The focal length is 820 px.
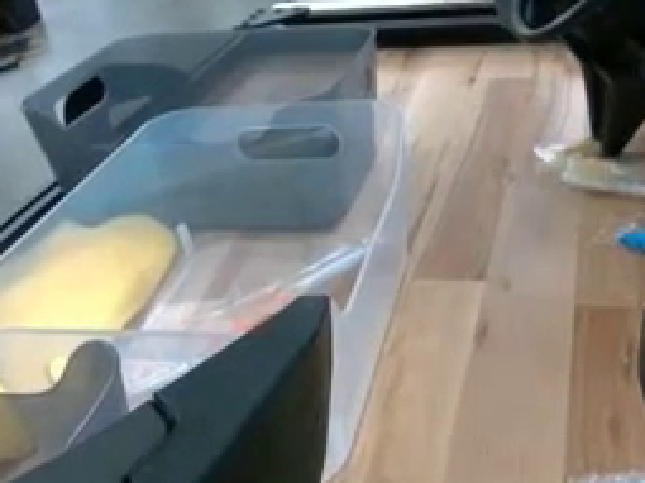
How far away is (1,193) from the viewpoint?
9.264 ft

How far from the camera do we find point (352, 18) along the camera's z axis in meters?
0.804

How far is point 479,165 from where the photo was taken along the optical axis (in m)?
0.520

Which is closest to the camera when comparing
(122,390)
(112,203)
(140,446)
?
(140,446)

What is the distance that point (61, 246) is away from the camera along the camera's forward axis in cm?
41.9

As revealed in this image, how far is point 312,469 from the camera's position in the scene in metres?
0.095

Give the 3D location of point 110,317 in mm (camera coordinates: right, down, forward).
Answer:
(-105, 38, 429)

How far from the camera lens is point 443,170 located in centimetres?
52.1

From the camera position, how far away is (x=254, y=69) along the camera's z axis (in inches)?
23.47

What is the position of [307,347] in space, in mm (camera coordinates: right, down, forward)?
(-1, 12, 92)

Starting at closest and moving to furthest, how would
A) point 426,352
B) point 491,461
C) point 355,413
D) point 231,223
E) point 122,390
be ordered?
1. point 122,390
2. point 491,461
3. point 355,413
4. point 426,352
5. point 231,223

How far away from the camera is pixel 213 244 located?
48.5 centimetres

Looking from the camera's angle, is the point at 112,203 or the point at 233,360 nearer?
the point at 233,360

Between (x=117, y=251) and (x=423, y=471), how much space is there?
0.735ft

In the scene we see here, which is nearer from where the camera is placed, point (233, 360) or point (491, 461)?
point (233, 360)

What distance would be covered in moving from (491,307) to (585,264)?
0.057 metres

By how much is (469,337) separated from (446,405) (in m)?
0.045

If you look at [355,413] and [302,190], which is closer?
[355,413]

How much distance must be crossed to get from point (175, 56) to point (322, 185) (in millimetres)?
189

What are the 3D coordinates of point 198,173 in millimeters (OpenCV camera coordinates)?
(-70, -40, 484)

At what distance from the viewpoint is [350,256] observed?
0.436 m

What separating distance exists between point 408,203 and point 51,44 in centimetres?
369.7

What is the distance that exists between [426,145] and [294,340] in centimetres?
48.1
